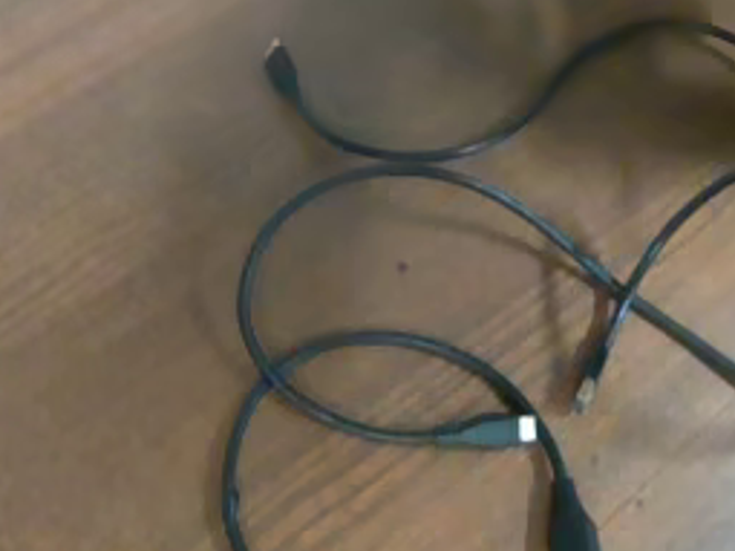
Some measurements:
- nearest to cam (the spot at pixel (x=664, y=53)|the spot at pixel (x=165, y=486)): The spot at pixel (x=165, y=486).
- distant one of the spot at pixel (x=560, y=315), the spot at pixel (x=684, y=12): The spot at pixel (x=684, y=12).
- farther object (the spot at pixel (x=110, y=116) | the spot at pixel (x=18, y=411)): The spot at pixel (x=110, y=116).
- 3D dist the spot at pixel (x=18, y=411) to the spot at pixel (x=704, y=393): 13 inches.
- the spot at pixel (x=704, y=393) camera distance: 18 inches.
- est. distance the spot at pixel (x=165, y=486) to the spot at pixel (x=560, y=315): 8 inches.
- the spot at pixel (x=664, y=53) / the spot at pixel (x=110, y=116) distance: 13 inches.
